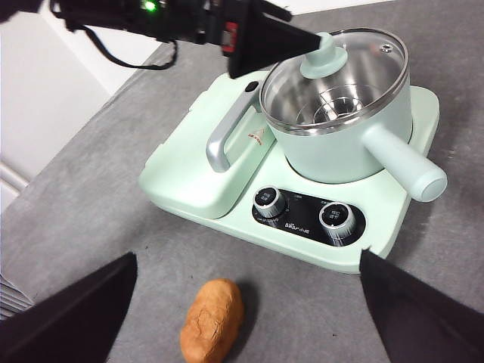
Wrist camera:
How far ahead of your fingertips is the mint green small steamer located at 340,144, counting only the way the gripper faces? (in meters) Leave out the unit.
0.219
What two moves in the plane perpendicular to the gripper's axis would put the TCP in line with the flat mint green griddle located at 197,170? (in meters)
left by 0.067, down by 0.078
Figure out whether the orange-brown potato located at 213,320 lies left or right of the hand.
left
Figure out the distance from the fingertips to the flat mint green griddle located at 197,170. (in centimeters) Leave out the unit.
33.5
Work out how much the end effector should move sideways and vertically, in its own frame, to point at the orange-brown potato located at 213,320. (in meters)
left by 0.036, down by 0.192
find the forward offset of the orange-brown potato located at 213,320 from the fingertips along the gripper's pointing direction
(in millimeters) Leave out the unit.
174
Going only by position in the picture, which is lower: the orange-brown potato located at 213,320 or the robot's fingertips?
the orange-brown potato located at 213,320
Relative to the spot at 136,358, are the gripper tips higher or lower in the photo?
higher
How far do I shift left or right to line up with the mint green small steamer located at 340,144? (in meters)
right by 0.090
